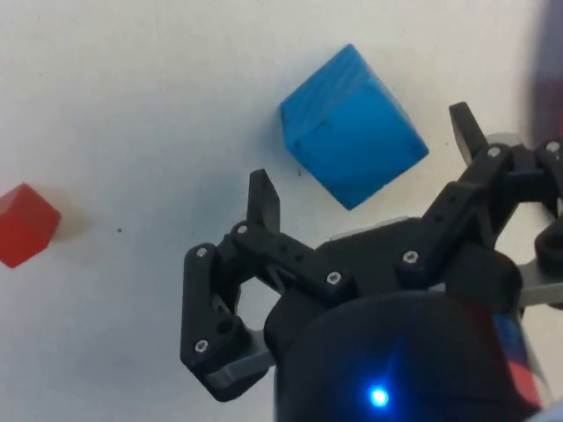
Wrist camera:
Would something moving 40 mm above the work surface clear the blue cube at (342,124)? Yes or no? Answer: No.
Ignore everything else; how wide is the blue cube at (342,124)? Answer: 48 mm.
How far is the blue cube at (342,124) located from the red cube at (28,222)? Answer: 178 mm.
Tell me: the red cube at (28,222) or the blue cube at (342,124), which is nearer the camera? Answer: The blue cube.
